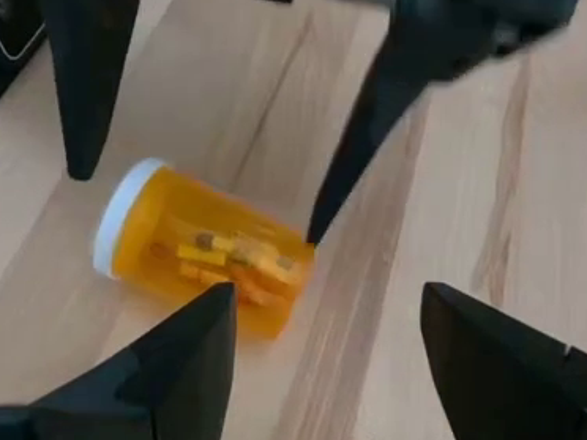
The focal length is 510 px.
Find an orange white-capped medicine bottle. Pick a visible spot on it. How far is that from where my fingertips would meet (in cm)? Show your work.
Where the fingertips would meet: at (327, 302), depth ≈ 10.9 cm
Orange white-capped medicine bottle: at (183, 240), depth ≈ 16.8 cm
Forward = object depth - fingertip depth = 16.8 - 10.9 = 5.9 cm
Right of the fingertips ≈ -4.1 cm
Down from the fingertips ≈ -1.0 cm
Distance = √(forward² + right² + down²) = √(5.9² + (-4.1)² + (-1.0)²) = 7.3 cm
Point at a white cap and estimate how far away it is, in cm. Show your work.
Position in the image: (141, 172)
Edges: (98, 272), (147, 157)
Size in pixels = √((147 - 98)² + (272 - 157)²) = 125 px
Actual size ≈ 4.1 cm
Depth = focal length · actual size / size in pixels = 510 · 4.1 / 125 = 16.7 cm
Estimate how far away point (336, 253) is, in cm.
20.9
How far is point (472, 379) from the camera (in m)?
0.08
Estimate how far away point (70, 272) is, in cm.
19.2
